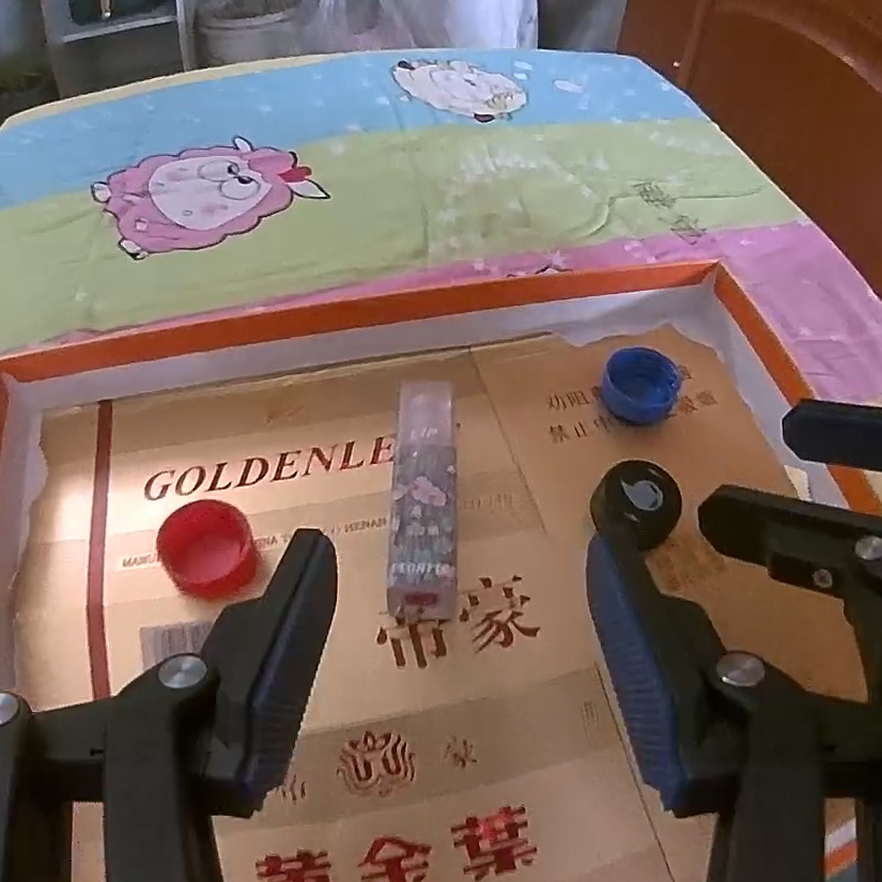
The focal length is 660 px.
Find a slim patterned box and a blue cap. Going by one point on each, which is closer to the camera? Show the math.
Slim patterned box: pixel (422, 494), depth: about 19.2 cm
Blue cap: pixel (641, 385), depth: about 25.0 cm
Depths: 19.2 < 25.0
Answer: slim patterned box
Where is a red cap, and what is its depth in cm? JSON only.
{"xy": [209, 547], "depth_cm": 18.4}
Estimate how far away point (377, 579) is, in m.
0.193
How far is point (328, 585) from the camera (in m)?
0.111
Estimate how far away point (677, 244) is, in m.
0.333
